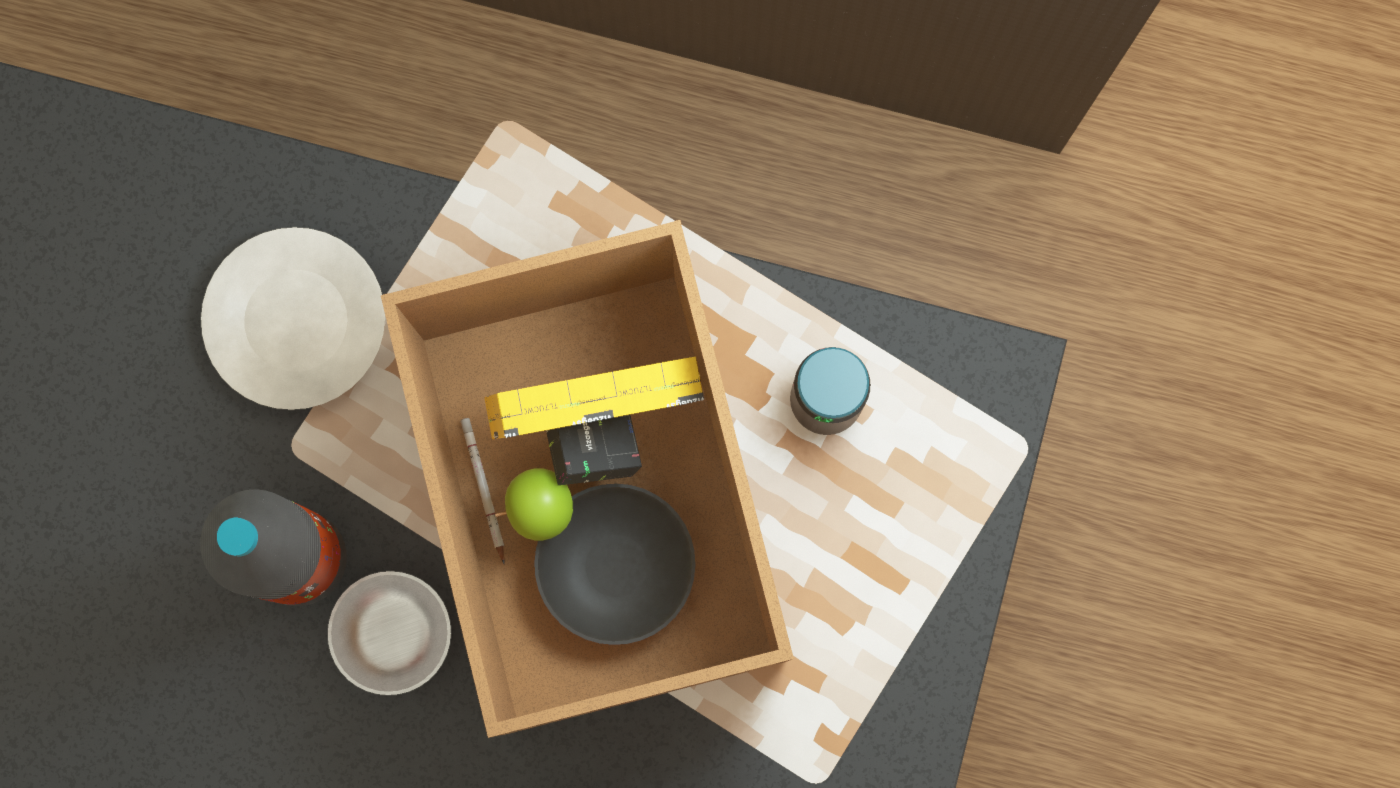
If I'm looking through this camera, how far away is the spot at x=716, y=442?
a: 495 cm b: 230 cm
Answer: b
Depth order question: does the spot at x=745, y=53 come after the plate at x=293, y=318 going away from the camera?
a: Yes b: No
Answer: a
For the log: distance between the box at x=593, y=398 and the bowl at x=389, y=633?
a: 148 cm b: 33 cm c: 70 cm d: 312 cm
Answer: b
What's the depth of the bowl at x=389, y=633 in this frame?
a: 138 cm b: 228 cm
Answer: b
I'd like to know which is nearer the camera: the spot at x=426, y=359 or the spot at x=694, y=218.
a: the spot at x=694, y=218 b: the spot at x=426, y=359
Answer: b
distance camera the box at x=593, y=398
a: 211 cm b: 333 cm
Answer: a
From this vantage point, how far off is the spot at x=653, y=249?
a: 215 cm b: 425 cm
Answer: a
